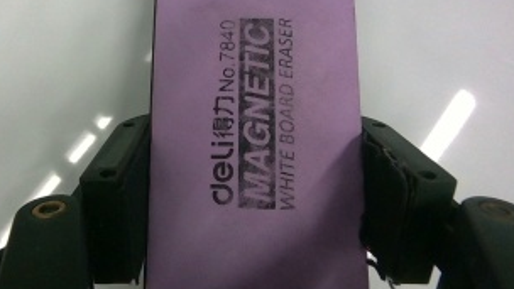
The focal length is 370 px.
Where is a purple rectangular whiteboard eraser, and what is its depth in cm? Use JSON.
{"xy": [257, 256], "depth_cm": 7.7}
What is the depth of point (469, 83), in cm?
12.1
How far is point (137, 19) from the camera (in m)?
0.125
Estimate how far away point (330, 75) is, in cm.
8.5
